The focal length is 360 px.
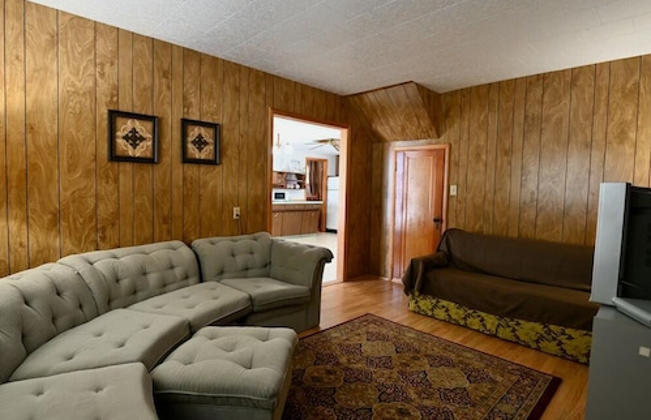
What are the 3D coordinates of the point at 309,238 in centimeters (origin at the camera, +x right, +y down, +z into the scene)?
(-45, 75, 943)

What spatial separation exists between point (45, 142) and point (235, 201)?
5.64 ft

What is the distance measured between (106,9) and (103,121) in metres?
0.81

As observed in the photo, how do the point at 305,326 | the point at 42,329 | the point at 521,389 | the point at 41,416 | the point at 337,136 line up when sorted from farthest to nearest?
the point at 337,136, the point at 305,326, the point at 521,389, the point at 42,329, the point at 41,416

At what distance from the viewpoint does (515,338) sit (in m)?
3.25

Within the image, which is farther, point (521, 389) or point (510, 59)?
point (510, 59)

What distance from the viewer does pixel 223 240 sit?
3.42 metres

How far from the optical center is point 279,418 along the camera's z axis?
1.80m

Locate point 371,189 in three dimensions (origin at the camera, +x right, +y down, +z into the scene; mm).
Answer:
(660, -292, 5523)

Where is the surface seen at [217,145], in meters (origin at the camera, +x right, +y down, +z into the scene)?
(-1.10, -0.64, 3.57)

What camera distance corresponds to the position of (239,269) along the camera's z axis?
3.36 metres

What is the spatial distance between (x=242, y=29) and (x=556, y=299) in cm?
339

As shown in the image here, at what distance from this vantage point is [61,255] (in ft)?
8.53

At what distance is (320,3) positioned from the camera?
2.55 m

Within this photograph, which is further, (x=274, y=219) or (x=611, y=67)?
(x=274, y=219)

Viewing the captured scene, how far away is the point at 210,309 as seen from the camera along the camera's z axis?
2.43m

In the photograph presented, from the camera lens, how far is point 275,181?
10.6 m

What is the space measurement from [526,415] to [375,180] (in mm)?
3752

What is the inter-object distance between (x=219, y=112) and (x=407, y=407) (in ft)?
9.92

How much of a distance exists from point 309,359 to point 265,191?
78.7 inches

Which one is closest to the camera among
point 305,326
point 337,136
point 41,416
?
point 41,416

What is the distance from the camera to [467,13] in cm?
272

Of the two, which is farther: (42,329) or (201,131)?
(201,131)
